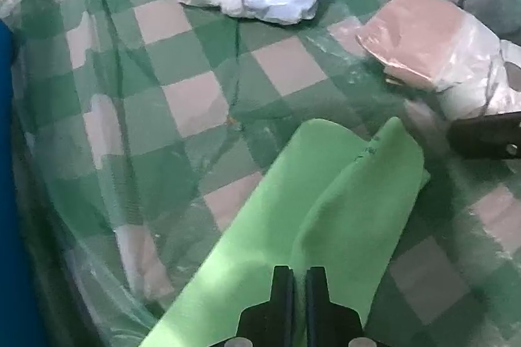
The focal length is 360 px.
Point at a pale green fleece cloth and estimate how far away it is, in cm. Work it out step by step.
Pixel: (333, 202)
Edge pixels: (233, 220), (367, 318)
Span in the image = sqrt((367 - 233)^2 + (318 - 220)^2) = 166 px
Physical span ≈ 7.0 cm
Distance from the camera = focal length * physical span / span in the image = 360 * 7.0 / 166 = 15.2 cm
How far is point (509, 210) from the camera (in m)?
0.171
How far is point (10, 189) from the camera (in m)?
0.138
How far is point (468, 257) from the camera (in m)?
0.161
